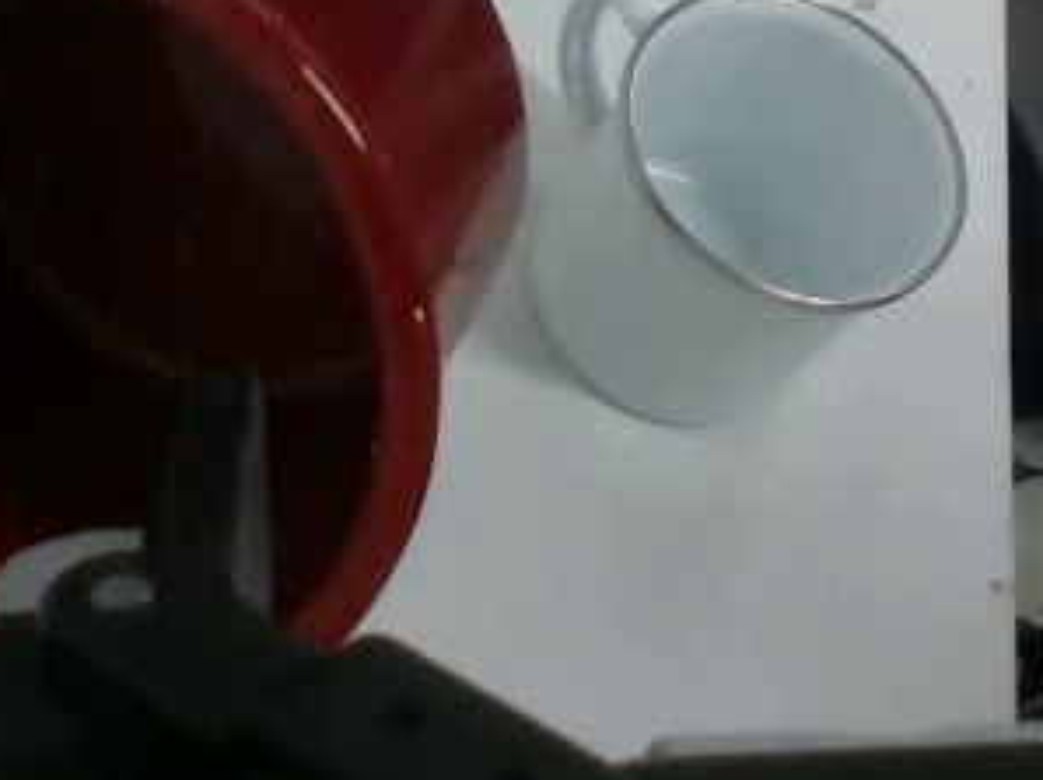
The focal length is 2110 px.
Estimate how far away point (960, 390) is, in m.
0.543
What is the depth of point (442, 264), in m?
0.229
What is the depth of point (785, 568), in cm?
50.3
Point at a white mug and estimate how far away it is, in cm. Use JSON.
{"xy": [764, 190], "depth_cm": 52.7}
